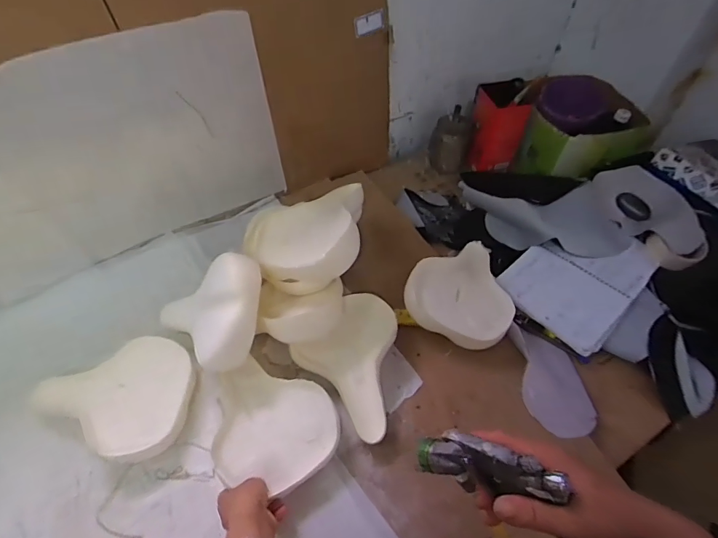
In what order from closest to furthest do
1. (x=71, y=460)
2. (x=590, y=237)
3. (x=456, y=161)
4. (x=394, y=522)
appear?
(x=394, y=522) < (x=71, y=460) < (x=590, y=237) < (x=456, y=161)

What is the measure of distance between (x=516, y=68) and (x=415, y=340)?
0.876 meters

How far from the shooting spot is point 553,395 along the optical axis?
0.698 meters

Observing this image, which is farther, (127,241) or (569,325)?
(127,241)

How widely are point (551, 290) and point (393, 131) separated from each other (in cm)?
62.8

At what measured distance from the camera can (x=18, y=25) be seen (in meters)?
0.592

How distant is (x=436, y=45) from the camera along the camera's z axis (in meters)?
1.030

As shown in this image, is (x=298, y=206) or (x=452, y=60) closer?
(x=298, y=206)

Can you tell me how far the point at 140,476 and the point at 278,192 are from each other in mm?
632

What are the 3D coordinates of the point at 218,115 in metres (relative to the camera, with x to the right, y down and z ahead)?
(-0.271, -0.295, 0.807)

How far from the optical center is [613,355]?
759 mm

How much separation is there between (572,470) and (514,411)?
0.379 metres

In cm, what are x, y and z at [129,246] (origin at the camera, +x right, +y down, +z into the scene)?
(-48.9, -4.7, 89.0)

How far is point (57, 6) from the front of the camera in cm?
60.1

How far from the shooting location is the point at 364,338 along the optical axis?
28.27 inches

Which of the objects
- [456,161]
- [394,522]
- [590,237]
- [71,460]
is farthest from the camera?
[456,161]

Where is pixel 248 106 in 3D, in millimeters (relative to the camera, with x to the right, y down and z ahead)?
(-217, -318, 820)

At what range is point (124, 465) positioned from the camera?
646 millimetres

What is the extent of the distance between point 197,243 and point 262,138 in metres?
0.276

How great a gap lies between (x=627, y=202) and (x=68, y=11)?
3.445 ft

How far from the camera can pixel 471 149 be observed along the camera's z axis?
1.103 m

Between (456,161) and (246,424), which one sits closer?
(246,424)

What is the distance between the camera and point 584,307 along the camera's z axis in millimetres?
788
